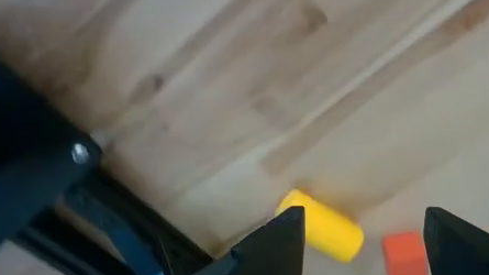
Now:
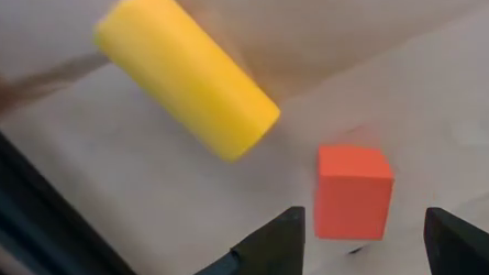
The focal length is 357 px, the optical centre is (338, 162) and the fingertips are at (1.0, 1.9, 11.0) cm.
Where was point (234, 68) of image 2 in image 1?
[339, 219]
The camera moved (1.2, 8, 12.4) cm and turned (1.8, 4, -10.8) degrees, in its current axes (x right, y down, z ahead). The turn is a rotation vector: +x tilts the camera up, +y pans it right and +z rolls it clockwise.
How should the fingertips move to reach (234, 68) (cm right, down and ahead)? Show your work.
Match in image 1: (339, 219)
Lens distortion: small
Corrected for the turn = (339, 219) rotated by (-1.8, -4, 10.8) degrees = (302, 228)
Parallax in y = 228 - 68 = 160 px
Pixels from centre = 228 - 162 = 66 px
Depth = (focal length * move down - pixels from centre * move ahead) / parallax = (357 * 8 - 66 * 12.4) / 160 = (2856 - 818.4) / 160 = 2037.6 / 160 = 12.7 cm
Right of the camera = (x - centre x) * depth / focal length = (234 - 338) * 12.7 / 357 = -3.7 cm
Down from the camera = (y - centre y) * depth / focal length = (68 - 162) * 12.7 / 357 = -3.3 cm
From the fingertips = (right, down, depth) - fingertips = (-3.7, -3.3, 12.7) - (1.0, 1.9, 11.0) = (-4.7, -5.2, 1.7) cm
Would closing now pinch that exact spot? no
